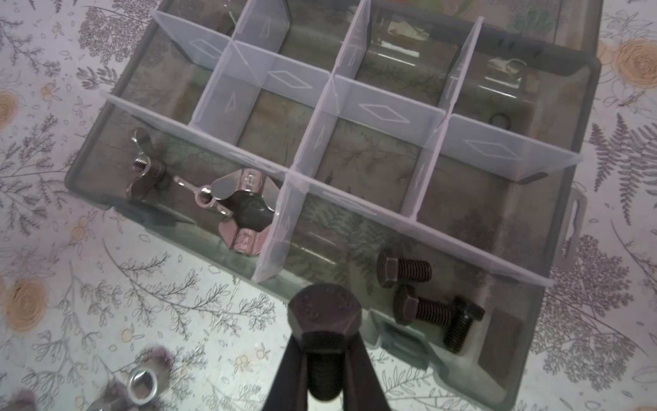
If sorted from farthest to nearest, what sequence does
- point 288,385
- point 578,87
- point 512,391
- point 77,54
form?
point 77,54 → point 578,87 → point 512,391 → point 288,385

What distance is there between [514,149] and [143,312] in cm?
28.4

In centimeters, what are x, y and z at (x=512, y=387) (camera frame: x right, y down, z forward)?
(9.1, 8.4, 13.4)

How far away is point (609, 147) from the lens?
0.624ft

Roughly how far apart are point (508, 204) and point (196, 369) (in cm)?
25.6

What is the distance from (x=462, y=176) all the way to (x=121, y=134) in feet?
0.86

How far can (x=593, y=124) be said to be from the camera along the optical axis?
0.635ft

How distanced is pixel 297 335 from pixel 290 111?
0.18 metres

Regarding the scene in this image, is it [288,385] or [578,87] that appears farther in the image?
[578,87]

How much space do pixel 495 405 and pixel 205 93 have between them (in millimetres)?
229

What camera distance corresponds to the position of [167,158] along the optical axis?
0.22m

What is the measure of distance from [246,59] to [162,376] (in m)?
0.22

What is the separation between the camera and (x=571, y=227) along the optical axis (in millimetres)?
185

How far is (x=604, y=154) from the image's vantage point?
190mm

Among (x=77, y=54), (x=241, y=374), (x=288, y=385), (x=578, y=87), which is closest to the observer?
(x=288, y=385)

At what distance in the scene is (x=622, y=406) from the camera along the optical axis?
0.17 m

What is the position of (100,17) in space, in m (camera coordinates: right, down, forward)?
(-0.234, -0.180, 0.253)

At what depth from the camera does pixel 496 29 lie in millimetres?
159

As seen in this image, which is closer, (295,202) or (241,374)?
(295,202)

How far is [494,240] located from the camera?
18.8 cm

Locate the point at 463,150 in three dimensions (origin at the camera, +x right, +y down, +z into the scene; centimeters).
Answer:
(9.3, -3.6, 17.7)

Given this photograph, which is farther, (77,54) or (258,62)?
(77,54)

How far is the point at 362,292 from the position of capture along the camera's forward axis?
192 millimetres
